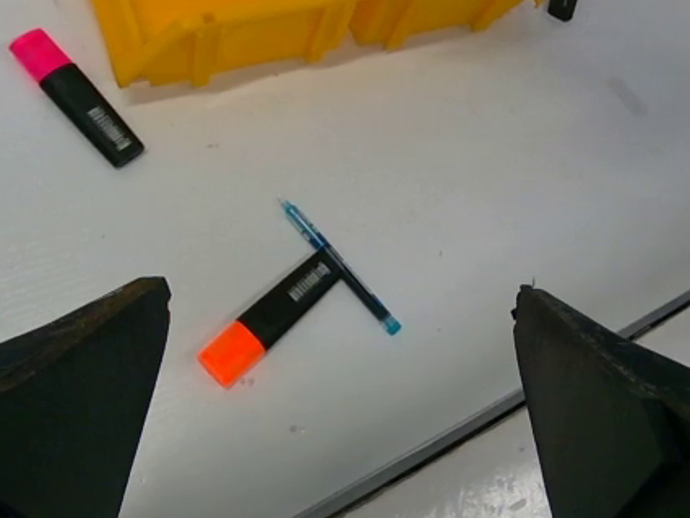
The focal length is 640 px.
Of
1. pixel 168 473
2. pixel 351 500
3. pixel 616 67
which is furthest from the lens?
pixel 616 67

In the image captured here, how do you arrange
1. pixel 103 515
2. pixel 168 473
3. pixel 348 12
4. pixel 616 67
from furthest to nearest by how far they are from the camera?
1. pixel 616 67
2. pixel 348 12
3. pixel 168 473
4. pixel 103 515

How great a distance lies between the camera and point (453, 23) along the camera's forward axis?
52.3cm

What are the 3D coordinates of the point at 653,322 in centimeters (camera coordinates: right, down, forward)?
(24.5, 5.0, 49.9)

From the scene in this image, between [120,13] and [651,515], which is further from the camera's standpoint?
[120,13]

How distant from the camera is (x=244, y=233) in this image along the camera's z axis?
42.5 cm

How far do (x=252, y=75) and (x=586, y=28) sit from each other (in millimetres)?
326

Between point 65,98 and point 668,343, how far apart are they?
46.5cm

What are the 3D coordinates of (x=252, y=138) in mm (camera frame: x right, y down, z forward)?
(-65, -85, 447)

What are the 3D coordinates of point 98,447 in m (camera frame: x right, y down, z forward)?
(-0.044, 0.033, 0.116)

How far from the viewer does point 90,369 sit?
0.111 meters

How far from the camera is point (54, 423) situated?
9.9 centimetres

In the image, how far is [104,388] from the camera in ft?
0.384

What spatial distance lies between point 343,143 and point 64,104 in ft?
0.619

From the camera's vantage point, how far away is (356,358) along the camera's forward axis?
421mm

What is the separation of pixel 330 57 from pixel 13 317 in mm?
285

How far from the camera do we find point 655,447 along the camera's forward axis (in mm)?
77

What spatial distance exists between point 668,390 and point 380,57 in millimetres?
453

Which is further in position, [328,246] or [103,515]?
[328,246]

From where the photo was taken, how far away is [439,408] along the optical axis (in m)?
0.426

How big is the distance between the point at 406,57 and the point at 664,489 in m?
0.472

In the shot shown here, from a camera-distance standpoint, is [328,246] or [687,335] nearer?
[328,246]

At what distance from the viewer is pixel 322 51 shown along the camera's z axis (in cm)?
46.8
